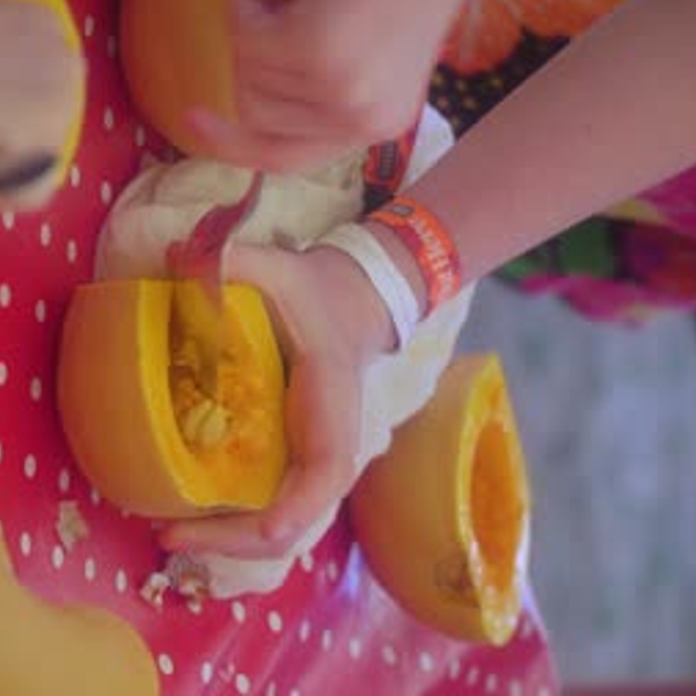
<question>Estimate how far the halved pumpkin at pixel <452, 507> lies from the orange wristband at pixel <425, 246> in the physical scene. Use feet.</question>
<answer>0.5</answer>
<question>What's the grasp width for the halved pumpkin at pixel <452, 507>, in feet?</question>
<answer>0.3</answer>
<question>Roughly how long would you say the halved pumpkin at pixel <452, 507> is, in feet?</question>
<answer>0.5</answer>
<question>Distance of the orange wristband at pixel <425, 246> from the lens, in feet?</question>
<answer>4.4</answer>
